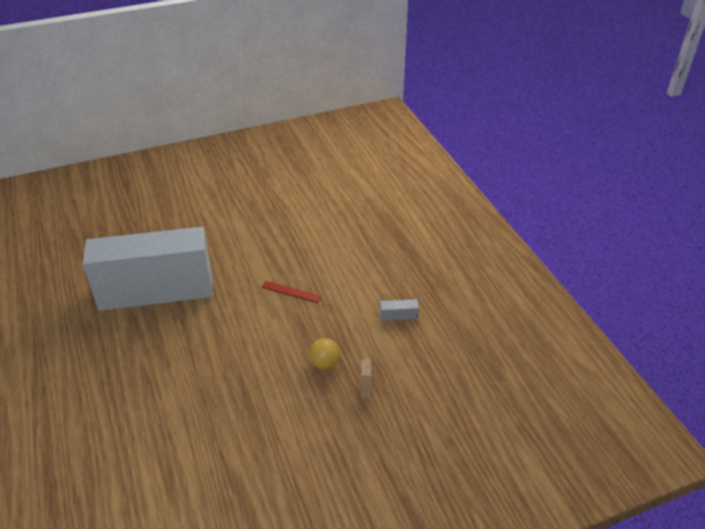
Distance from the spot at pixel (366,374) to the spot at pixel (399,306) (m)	0.169 metres
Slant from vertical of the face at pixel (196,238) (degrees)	90°
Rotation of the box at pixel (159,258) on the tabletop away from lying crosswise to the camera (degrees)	10°
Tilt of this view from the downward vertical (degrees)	47°
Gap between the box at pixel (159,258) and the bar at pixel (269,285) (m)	0.082 metres
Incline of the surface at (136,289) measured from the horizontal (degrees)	90°
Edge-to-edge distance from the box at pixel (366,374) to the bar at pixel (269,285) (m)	0.178 metres
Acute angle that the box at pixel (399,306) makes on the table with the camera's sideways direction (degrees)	4°
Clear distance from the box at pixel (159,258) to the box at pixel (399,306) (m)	0.283 metres
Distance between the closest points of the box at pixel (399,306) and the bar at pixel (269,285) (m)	0.104 metres
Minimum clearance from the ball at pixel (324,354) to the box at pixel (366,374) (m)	0.042 metres
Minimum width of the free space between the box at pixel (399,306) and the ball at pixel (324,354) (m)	0.102 metres
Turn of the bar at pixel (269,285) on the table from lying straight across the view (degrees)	21°
